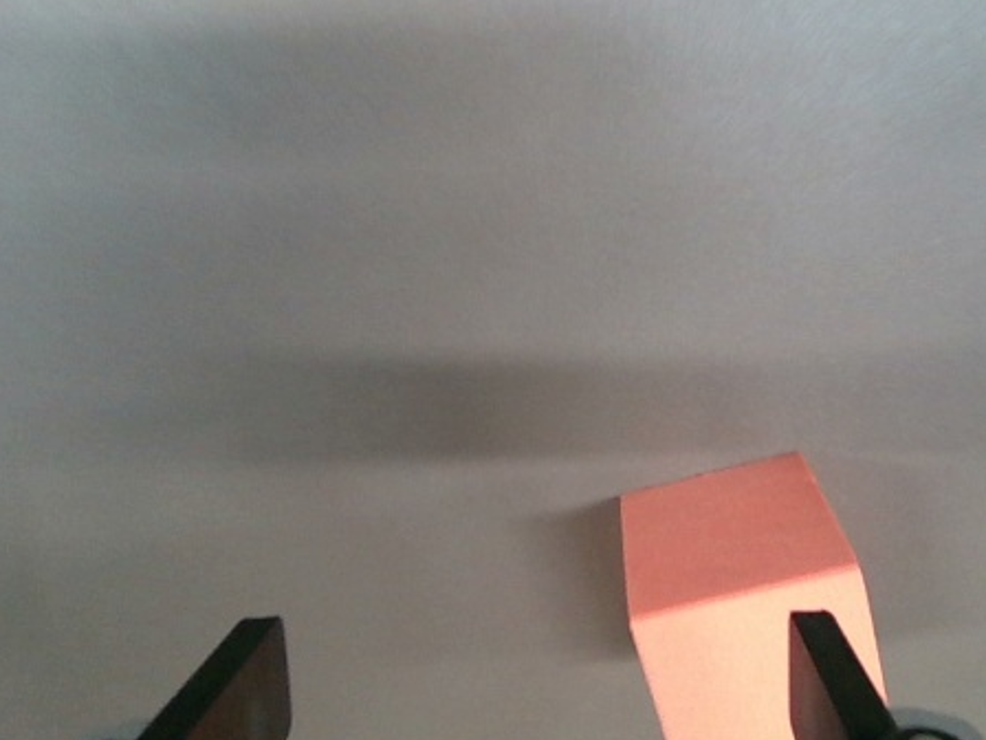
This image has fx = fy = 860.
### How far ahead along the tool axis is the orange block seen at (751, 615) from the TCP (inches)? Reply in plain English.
Counting only the direction the gripper points, the orange block seen at (751, 615) is ahead of the jaw tips by 1.8 inches.

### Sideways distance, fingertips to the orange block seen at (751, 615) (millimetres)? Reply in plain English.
For the fingers to line up with the orange block seen at (751, 615), the hand should shift 50 millimetres right.

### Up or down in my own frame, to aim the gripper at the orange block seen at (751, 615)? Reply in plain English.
In the tool frame, the vertical direction toward the orange block seen at (751, 615) is down.

